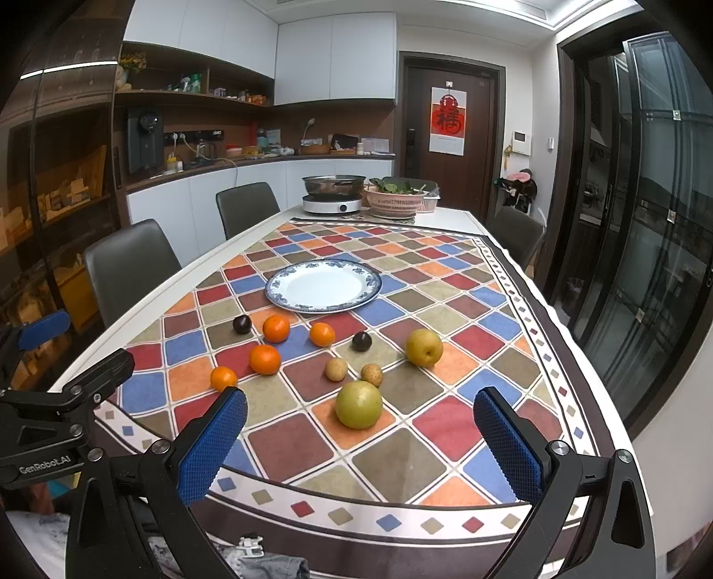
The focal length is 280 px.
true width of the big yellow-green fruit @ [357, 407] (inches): 1.8
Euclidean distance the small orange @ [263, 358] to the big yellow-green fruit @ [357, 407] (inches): 5.1
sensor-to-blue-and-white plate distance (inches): 20.4
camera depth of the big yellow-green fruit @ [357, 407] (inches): 9.7
